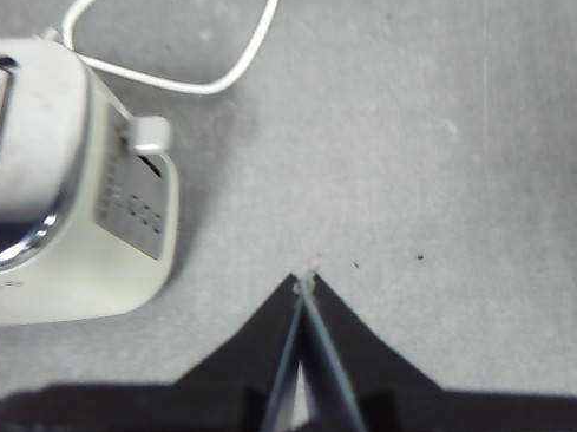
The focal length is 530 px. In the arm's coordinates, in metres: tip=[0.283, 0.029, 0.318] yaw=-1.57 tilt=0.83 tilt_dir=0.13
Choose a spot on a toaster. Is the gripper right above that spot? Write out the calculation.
Toaster: at (52, 188)
Going straight down, the gripper lands at: (362, 385)
Error right in the image ≈ -0.158 m
Error up in the image ≈ 0.086 m
Image right, in the arm's axes = (cos(yaw), sin(yaw)) = (cos(-1.57), sin(-1.57)) = (0.001, -1.000)
Image up, in the arm's axes = (-sin(yaw), cos(yaw)) = (1.000, 0.001)
Move = error right × image right + error up × image up = -0.158 × (0.001, -1.000) + 0.086 × (1.000, 0.001) = (0.086, 0.158) m
Goal = tip + move = (0.283, 0.029) + (0.086, 0.158) = (0.369, 0.187) m
Distance to move = √(0.086² + 0.158²) = 0.180 m
Lined up (within 0.02 m)? 0.180 ≥ 0.02, so no
